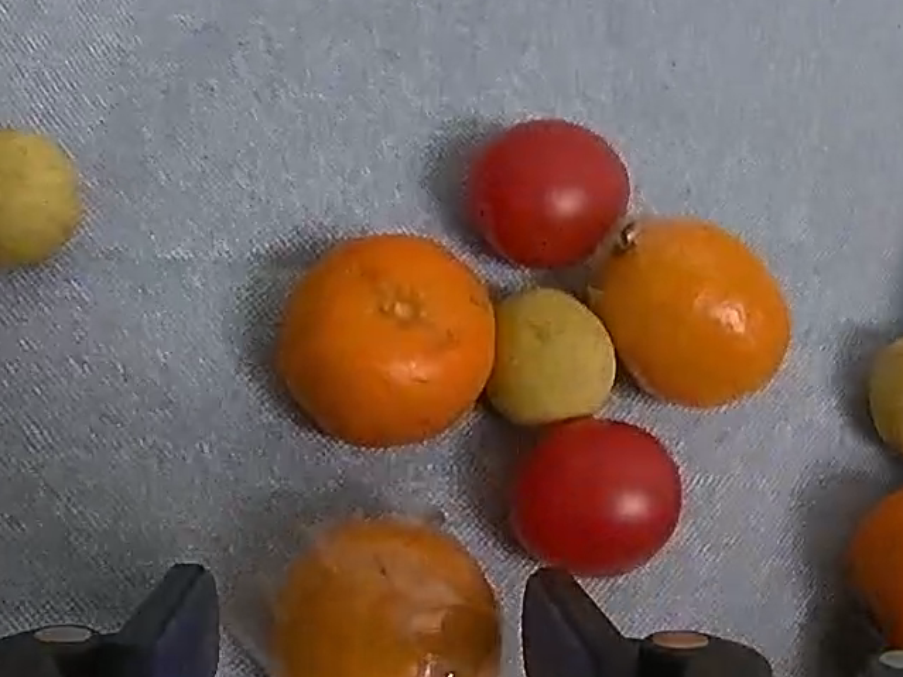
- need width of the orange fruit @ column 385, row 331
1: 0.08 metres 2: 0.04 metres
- 2
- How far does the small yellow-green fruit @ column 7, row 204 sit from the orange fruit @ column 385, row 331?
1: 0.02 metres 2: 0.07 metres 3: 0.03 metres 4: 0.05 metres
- 2
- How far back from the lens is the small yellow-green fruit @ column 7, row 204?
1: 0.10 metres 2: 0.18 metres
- 2
